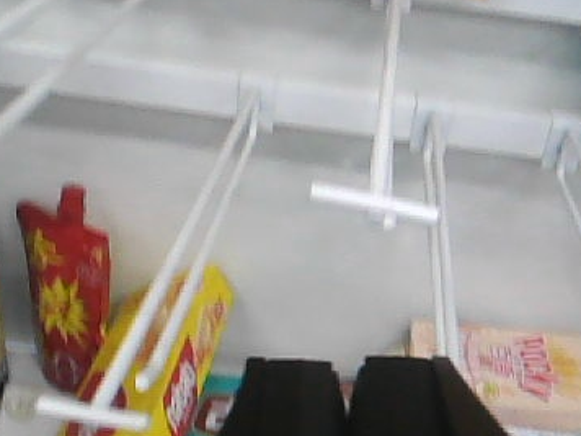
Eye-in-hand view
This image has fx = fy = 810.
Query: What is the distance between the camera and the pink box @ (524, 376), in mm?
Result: Approximately 627 millimetres
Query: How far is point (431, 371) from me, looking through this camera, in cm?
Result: Approximately 10.6 centimetres
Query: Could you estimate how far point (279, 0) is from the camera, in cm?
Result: Approximately 53.6 centimetres
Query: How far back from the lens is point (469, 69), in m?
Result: Approximately 0.548 metres
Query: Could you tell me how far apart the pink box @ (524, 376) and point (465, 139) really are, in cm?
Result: Approximately 20.5 centimetres
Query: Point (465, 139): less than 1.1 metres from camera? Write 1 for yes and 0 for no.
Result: 1
